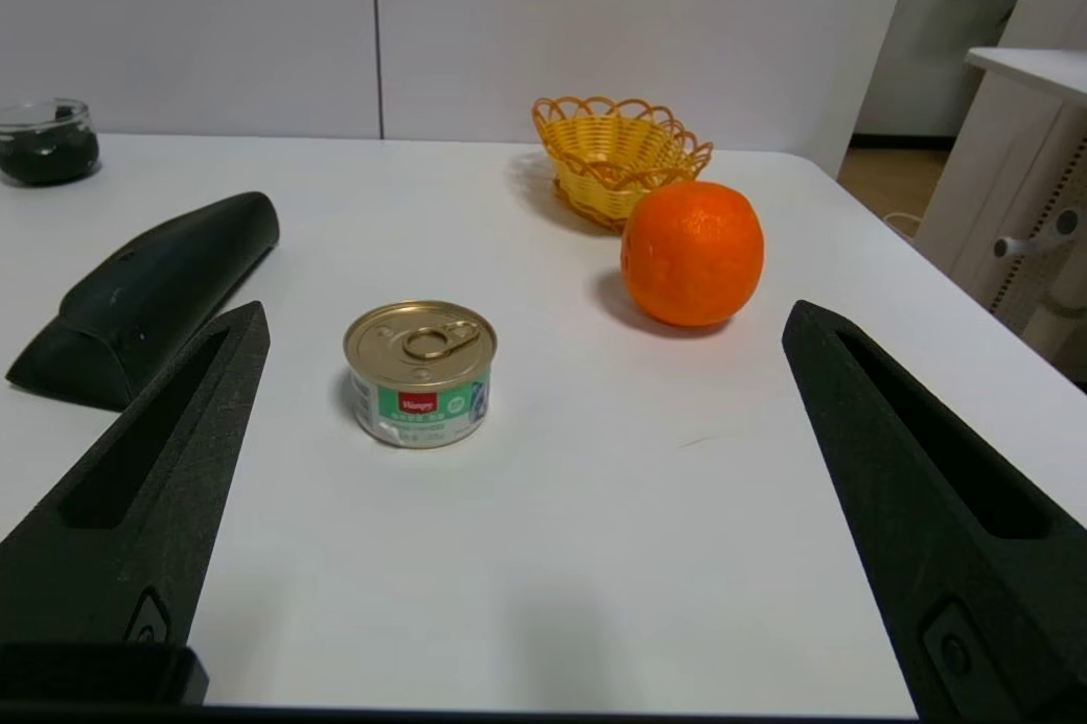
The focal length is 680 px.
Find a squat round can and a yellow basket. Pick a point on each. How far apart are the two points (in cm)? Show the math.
Squat round can: at (420, 344), depth ≈ 29.7 cm
Yellow basket: at (620, 145), depth ≈ 56.4 cm
Gap across the image ≈ 22.5 cm
Depth gap = 56.4 − 29.7 = 26.7 cm
Total distance = √(gap across the image² + depth gap²) = √(22.5² + 26.7²) = 34.9 cm
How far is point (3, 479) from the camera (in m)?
0.273
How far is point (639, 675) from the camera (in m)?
0.207
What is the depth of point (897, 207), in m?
2.462
